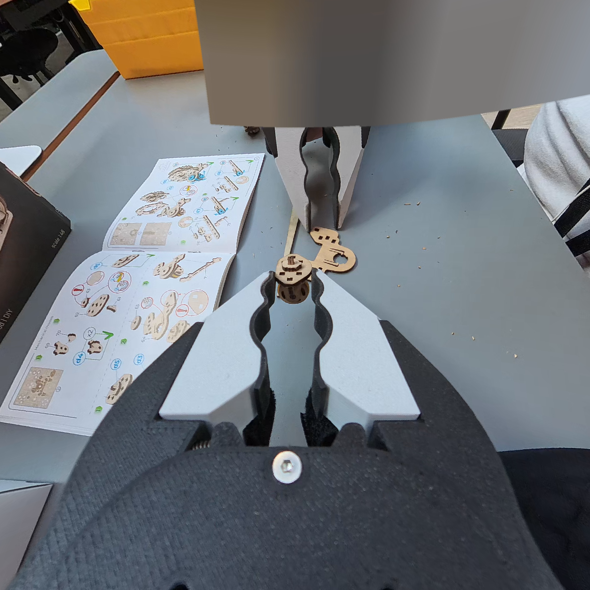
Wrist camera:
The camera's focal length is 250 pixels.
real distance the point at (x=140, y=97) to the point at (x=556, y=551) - 67.1 cm
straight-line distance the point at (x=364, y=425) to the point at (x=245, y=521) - 3.4 cm
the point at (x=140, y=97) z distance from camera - 43.1 cm
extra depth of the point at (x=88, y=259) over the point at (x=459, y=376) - 7.8 cm
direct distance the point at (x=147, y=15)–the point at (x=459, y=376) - 64.5 cm
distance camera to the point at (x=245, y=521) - 4.3 cm
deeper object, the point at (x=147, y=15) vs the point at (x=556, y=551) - the point at (x=147, y=15)
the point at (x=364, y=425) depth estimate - 6.3 cm
